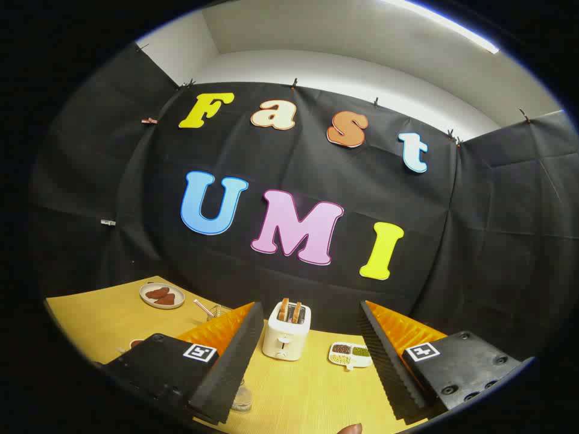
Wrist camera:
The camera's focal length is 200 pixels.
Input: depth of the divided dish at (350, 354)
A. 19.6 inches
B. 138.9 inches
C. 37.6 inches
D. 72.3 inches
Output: A
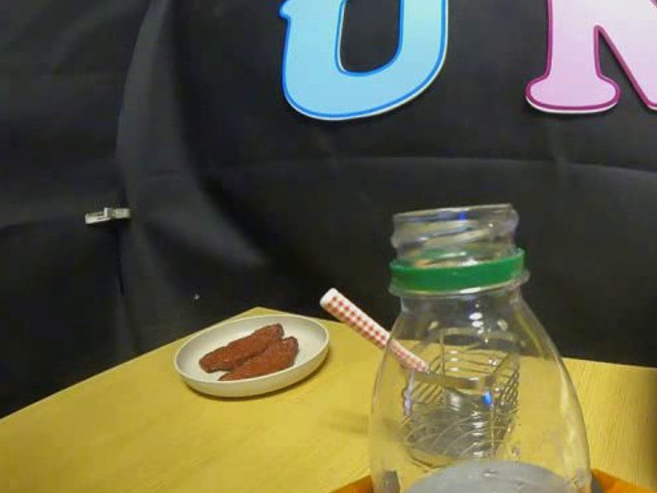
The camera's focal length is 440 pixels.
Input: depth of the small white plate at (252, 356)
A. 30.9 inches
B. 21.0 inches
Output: B
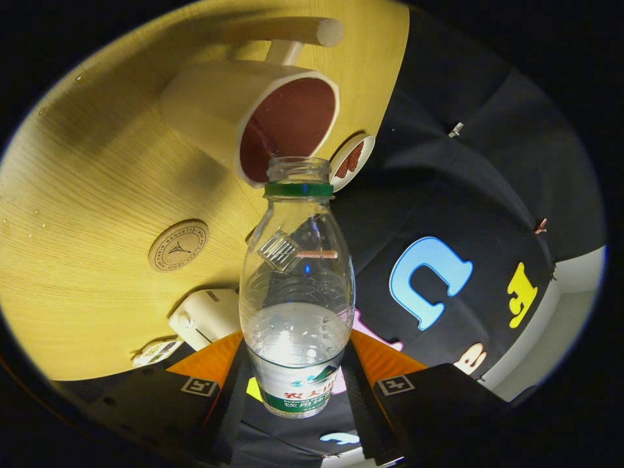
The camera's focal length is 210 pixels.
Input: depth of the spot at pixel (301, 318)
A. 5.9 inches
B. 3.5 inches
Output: B
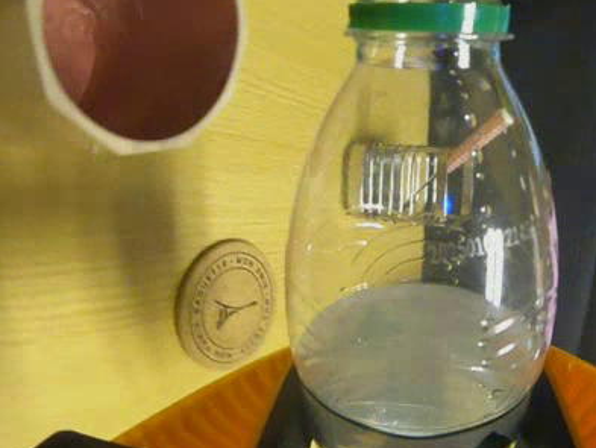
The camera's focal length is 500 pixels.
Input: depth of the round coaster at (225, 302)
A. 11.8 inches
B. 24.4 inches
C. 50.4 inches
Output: A
